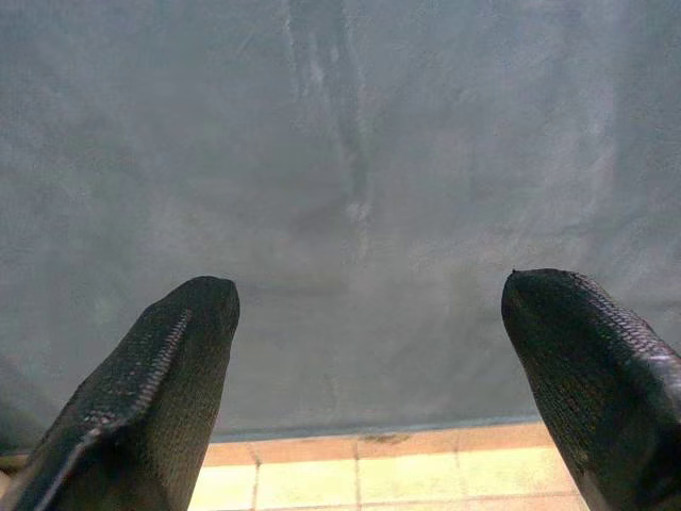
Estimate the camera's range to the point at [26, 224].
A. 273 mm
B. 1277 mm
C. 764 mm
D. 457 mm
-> D
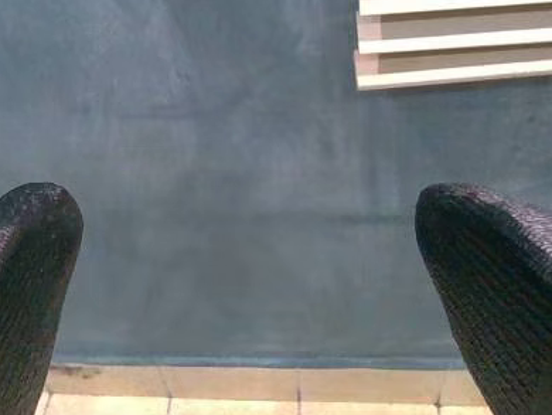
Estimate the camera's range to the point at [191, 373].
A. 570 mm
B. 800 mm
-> B
